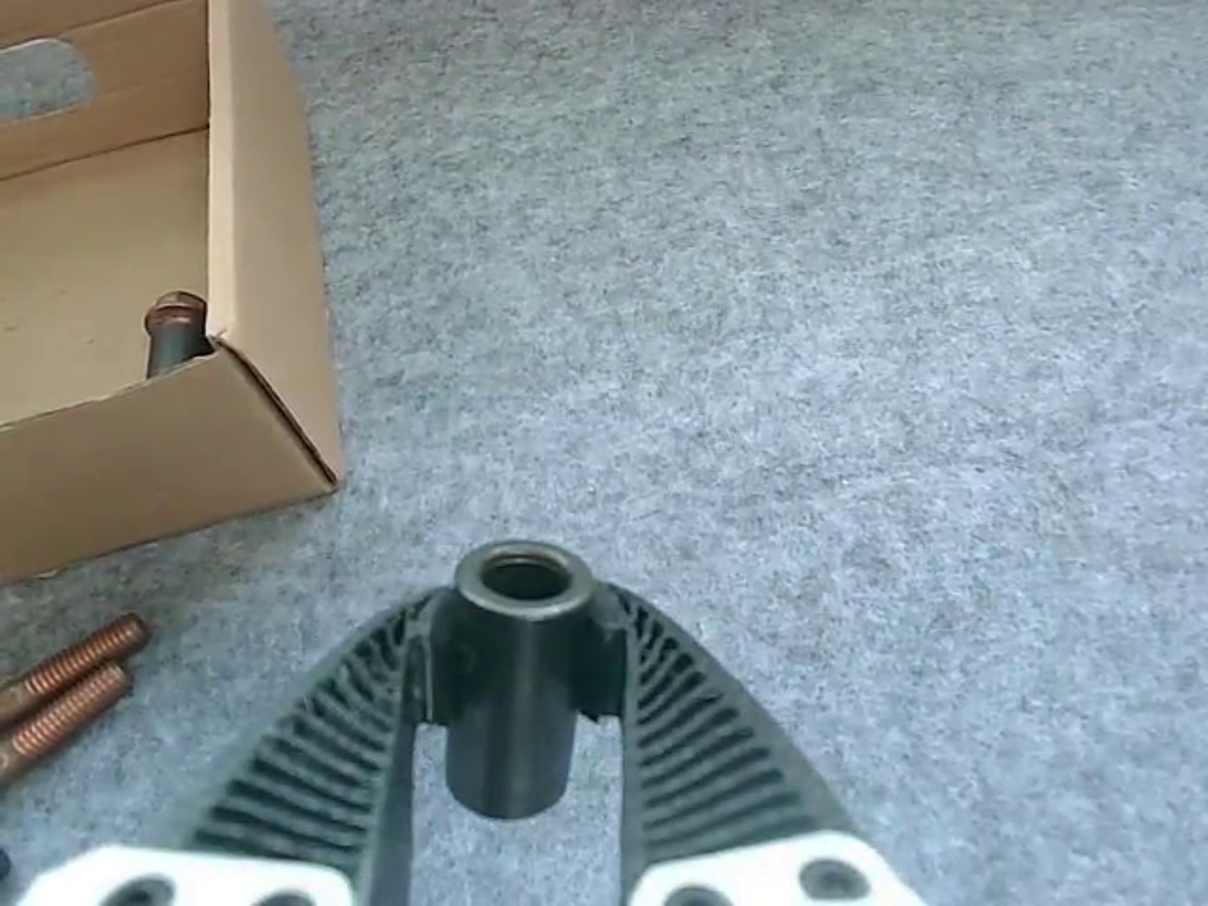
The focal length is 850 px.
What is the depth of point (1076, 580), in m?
0.201
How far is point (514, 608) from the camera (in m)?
0.109
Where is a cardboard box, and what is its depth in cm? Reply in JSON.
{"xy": [244, 406], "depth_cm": 19.4}
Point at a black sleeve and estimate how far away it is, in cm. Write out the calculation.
Position in the image: (516, 727)
Edges: (520, 819), (529, 543)
Apparent size = √((529 − 520)² + (819 − 543)²) = 276 px
Physical size ≈ 4.1 cm
Distance from the camera = focal length × physical size ÷ apparent size = 850 × 4.1 ÷ 276 = 12.6 cm
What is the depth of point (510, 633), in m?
0.109
